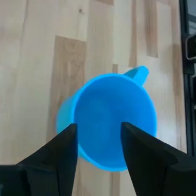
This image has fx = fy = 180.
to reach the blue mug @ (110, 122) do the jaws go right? Yes
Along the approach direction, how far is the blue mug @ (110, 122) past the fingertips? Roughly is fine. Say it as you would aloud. Nine centimetres
